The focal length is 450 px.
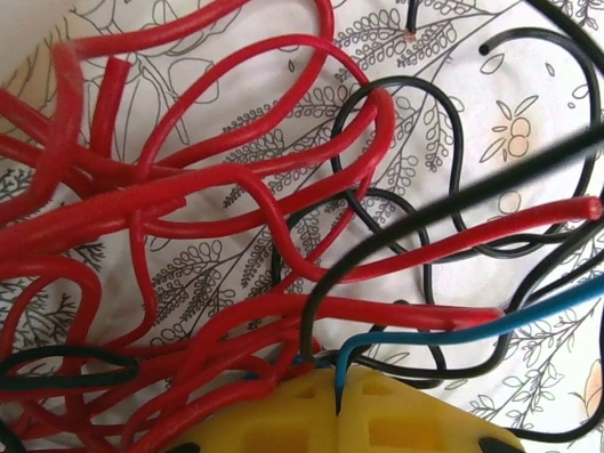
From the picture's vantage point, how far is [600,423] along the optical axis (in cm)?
10.8

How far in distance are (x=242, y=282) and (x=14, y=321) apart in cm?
4.2

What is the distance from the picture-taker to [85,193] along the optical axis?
0.079 m

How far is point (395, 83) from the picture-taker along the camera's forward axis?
9.0 centimetres

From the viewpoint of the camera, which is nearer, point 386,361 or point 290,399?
point 290,399

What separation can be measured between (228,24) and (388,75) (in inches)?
1.30

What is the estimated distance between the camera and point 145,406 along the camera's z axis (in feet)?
0.253

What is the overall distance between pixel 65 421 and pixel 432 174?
0.086m

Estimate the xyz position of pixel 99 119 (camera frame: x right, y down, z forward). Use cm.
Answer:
(-3.3, -1.8, 7.4)

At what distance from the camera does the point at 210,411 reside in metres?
0.070

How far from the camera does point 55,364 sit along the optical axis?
87 millimetres

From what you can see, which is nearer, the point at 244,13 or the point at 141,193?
the point at 141,193

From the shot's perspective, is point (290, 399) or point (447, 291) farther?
point (447, 291)

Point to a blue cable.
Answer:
(508,317)

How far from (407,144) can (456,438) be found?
0.187 ft

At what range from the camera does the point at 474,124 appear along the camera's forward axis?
0.095 metres

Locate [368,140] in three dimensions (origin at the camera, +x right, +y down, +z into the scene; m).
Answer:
(0.014, -0.018, 0.091)

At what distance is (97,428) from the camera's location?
0.085 meters
